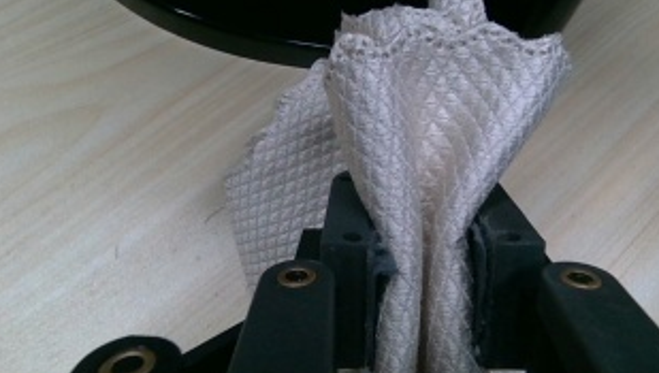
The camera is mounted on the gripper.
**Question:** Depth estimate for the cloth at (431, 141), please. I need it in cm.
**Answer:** 9.0

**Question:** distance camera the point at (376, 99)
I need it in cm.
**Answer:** 8.5

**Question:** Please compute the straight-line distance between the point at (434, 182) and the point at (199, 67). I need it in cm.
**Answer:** 12.4

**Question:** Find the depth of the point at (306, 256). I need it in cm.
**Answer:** 8.6

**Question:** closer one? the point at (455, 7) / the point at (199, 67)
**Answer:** point at (455, 7)

